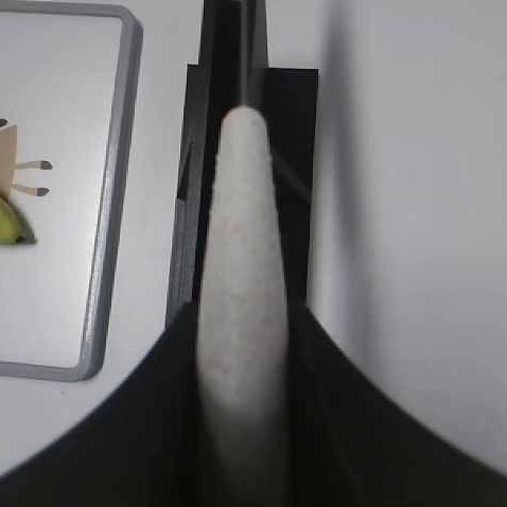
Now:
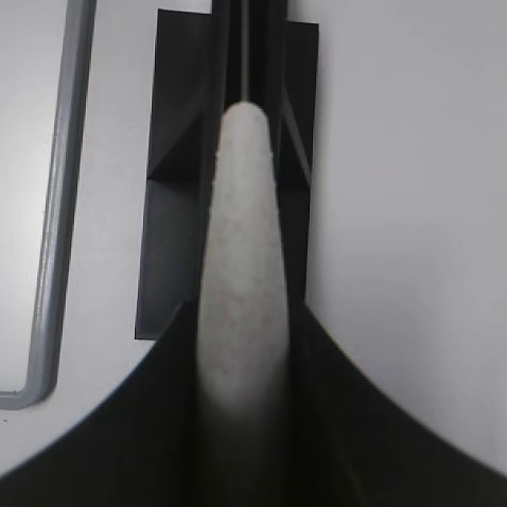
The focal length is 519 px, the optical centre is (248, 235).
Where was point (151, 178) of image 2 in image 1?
[179, 197]
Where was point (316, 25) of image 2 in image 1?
[316, 71]
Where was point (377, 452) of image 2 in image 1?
on the gripper
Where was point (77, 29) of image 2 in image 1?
[125, 83]
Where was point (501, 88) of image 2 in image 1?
[479, 118]
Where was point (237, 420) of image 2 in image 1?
moved
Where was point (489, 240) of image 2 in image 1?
[470, 249]
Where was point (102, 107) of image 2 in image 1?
[143, 143]
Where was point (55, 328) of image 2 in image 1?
[102, 318]
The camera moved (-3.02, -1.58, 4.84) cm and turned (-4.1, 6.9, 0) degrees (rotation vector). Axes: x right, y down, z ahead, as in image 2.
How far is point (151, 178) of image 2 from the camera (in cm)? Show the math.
Same point in image 1: (179, 197)
Lens distortion: small
Corrected for the turn = (179, 197) rotated by (4.1, -6.9, 0) degrees = (113, 158)
Parallax in x = 113 - 151 = -38 px
Pixels from centre = 113 - 248 = -135 px
Depth = (focal length * move right - pixels from centre * move ahead) / parallax = (519 * (-3.02) - (-135) * 4.84) / (-38) = (-1567.38 - (-653.4)) / (-38) = -913.98 / (-38) = 24.1 cm
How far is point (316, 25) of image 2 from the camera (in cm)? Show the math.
Same point in image 1: (316, 71)
Lens distortion: small
Corrected for the turn = (316, 71) rotated by (4.1, -6.9, 0) degrees = (254, 31)
Parallax in x = 254 - 316 = -62 px
Pixels from centre = 254 - 248 = 6 px
Depth = (focal length * move right - pixels from centre * move ahead) / parallax = (519 * (-3.02) - 6 * 4.84) / (-62) = (-1567.38 - 29.04) / (-62) = -1596.42 / (-62) = 25.7 cm
